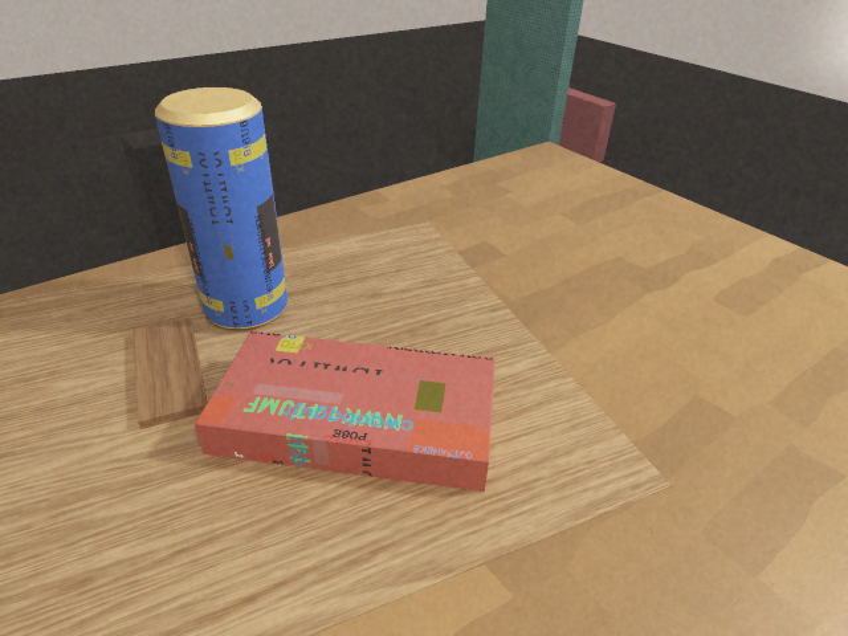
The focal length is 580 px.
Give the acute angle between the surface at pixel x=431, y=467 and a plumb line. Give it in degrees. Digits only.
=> 0
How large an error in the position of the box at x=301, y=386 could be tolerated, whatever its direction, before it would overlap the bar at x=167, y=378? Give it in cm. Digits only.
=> 1.0
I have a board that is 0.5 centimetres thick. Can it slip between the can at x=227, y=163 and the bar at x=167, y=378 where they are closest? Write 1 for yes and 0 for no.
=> 1
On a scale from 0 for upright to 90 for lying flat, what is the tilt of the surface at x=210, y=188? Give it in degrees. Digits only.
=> 0
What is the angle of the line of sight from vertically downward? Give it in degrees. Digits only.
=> 53
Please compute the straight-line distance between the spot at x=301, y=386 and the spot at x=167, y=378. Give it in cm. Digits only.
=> 8.4
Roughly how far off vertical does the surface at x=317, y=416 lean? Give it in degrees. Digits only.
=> 90
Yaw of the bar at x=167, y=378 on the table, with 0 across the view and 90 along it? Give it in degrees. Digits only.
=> 67
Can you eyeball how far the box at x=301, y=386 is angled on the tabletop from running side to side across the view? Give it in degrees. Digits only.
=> 8
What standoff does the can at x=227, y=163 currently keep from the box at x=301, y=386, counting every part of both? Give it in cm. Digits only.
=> 2.7
